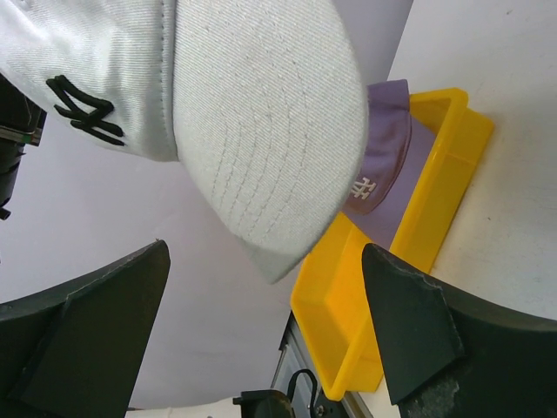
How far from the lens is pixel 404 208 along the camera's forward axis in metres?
0.40

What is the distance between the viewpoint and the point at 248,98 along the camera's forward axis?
10.8 centimetres

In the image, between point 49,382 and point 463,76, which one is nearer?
point 49,382

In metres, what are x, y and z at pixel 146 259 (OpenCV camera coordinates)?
(-0.050, 0.017, 0.128)

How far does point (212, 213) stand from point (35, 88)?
21.08 inches

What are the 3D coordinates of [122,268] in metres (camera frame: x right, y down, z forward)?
(-0.051, 0.018, 0.110)

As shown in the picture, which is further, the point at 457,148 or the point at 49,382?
the point at 457,148

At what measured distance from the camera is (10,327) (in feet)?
0.20

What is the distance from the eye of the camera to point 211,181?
0.13m

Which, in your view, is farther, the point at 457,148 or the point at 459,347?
the point at 457,148

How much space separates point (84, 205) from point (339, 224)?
0.47 metres

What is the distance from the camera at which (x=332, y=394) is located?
395mm

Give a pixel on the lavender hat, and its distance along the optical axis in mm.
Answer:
(387, 166), 401 mm

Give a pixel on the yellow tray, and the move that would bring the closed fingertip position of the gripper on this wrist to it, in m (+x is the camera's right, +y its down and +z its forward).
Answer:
[435,219], offset (0.174, -0.011, 0.214)

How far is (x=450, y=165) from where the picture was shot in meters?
0.35

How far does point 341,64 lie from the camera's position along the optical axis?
91 mm

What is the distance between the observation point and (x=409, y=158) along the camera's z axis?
0.40 m

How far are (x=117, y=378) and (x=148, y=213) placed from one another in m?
0.59

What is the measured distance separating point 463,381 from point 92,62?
6.03 inches
